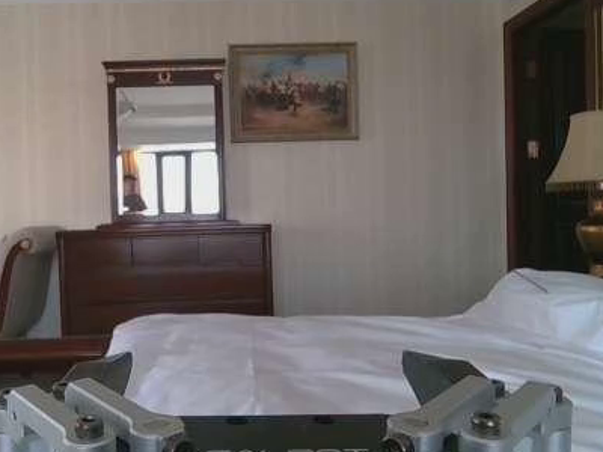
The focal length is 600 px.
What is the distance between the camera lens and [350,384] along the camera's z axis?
1.087 meters

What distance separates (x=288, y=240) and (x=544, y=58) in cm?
188.8

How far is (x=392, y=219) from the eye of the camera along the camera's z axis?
3.829 m

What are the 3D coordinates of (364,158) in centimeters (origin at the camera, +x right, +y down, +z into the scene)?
(38.3, -42.0, 379.5)

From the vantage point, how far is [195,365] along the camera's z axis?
3.886 ft

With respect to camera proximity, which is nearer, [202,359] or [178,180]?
[202,359]

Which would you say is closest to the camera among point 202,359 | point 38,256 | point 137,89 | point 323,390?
point 323,390

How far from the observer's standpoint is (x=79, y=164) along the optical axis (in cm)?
351.0

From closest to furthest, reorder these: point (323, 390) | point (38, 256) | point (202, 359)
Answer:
point (323, 390) → point (202, 359) → point (38, 256)

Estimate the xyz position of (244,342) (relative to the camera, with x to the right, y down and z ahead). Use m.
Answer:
(-0.133, 0.272, 1.377)

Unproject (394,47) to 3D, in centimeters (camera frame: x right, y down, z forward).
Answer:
(57.3, -112.2, 381.3)

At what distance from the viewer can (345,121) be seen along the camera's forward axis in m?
3.768

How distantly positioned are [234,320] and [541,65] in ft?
9.526

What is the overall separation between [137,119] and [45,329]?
1.368 m

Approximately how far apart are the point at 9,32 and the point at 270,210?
1.925 meters

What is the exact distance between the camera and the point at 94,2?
350.7 cm

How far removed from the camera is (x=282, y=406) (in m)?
0.937

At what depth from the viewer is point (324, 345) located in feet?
4.361

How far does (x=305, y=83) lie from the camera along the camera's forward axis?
3721 mm

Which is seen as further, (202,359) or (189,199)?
(189,199)

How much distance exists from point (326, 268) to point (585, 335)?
2.451 meters

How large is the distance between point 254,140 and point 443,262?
4.686ft

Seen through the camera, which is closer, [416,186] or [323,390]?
[323,390]
